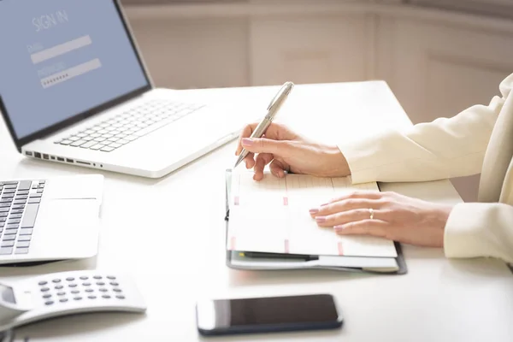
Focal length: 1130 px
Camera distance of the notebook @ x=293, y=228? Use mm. Approximately 1148 millimetres.
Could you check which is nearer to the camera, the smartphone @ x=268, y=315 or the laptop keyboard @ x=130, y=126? The smartphone.
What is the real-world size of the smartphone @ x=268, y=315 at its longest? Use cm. Approximately 13.1 centimetres.
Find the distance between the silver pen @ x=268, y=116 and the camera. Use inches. Approximately 52.0 inches.
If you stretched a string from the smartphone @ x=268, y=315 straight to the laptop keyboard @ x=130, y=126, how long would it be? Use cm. Approximately 48.7 centimetres.
